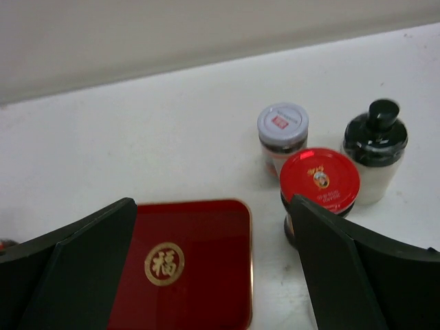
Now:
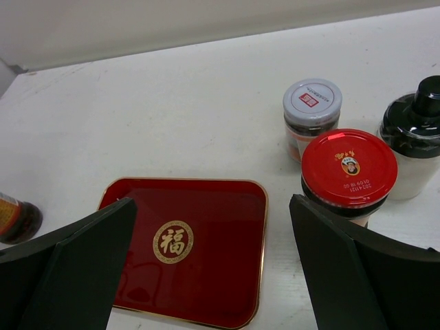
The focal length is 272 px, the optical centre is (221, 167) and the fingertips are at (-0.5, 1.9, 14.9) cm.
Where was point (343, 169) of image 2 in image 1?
[315, 183]
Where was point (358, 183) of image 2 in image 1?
[329, 193]
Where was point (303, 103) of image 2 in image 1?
[275, 125]
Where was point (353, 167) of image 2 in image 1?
[323, 180]
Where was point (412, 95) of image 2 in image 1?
[365, 115]
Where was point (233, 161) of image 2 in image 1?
[215, 182]
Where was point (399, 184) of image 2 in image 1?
[364, 191]
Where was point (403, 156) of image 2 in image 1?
[365, 166]
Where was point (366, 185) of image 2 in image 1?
[336, 195]
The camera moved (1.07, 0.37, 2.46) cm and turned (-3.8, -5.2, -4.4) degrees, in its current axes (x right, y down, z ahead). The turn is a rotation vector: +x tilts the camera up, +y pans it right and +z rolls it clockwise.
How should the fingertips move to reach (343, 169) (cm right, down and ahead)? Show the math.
Same point in image 1: (315, 183)
Lens distortion: small
Corrected for the turn = (315, 183) rotated by (3.8, 5.2, 4.4) degrees = (342, 174)
Shift in y = 174 − 169 = 5 px, too small to triangulate
Depth ≈ 19.3 cm
Right of the camera = (x − centre x) × depth / focal length = (343 − 221) × 19.3 / 272 = 8.7 cm
Down from the camera = (y − centre y) × depth / focal length = (169 − 167) × 19.3 / 272 = 0.1 cm
Offset = (right, down, depth) − fingertips = (8.7, 0.1, 19.3) − (-0.5, 1.9, 14.9) = (9.2, -1.8, 4.4) cm
Would the fingertips close on that exact spot? no
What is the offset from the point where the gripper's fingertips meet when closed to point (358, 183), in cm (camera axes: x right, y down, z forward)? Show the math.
Same point in image 1: (329, 193)
Lens distortion: small
Corrected for the turn = (329, 193) rotated by (3.8, 5.2, 4.4) degrees = (356, 185)
Shift in x = 356 − 358 = -2 px, too small to triangulate
Depth ≈ 18.5 cm
Right of the camera = (x − centre x) × depth / focal length = (358 − 221) × 18.5 / 272 = 9.3 cm
Down from the camera = (y − centre y) × depth / focal length = (183 − 167) × 18.5 / 272 = 1.1 cm
Offset = (right, down, depth) − fingertips = (9.3, 1.1, 18.5) − (-0.5, 1.9, 14.9) = (9.8, -0.8, 3.6) cm
Would the fingertips close on that exact spot? no
